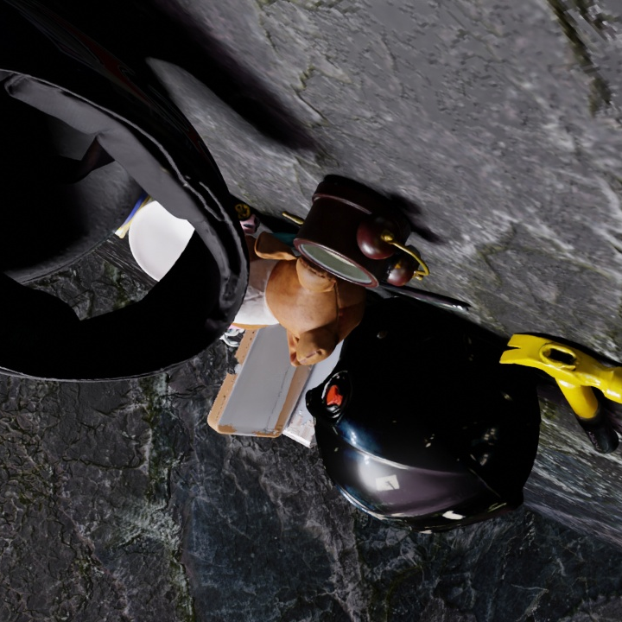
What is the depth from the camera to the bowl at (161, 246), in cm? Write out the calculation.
Edges: (185, 219), (148, 276)
True span across the line of sight ≈ 8.1 cm
Span in pixels = √((185 - 148)² + (276 - 219)²) = 68 px
Focal length ≈ 790 px
Distance = focal length · true span / span in pixels = 790 · 8.1 / 68 = 94.1 cm
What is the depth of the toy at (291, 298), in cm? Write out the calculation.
Edges: (246, 238), (365, 308)
True span across the line of sight ≈ 14.3 cm
Span in pixels = √((365 - 246)² + (308 - 238)²) = 138 px
Distance = focal length · true span / span in pixels = 790 · 14.3 / 138 = 81.9 cm
